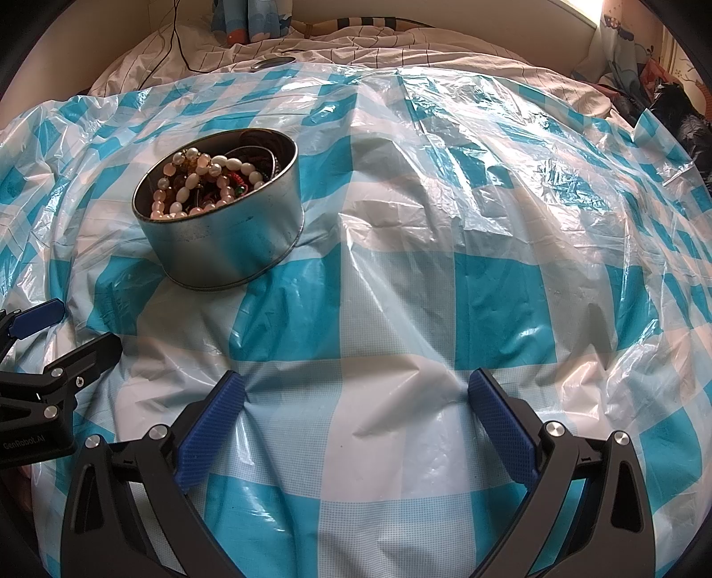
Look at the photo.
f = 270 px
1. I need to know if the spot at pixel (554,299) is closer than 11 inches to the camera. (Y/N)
Y.
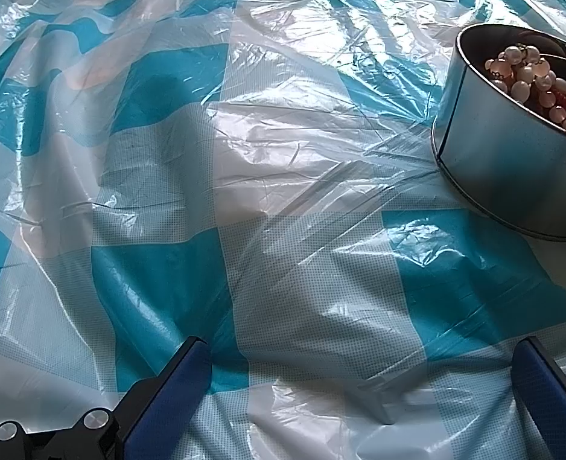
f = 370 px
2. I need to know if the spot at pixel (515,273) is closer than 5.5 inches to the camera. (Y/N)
Y.
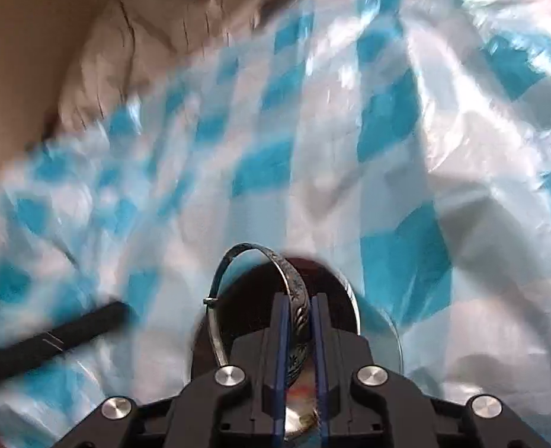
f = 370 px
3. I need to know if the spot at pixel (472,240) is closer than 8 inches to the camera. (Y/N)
Y.
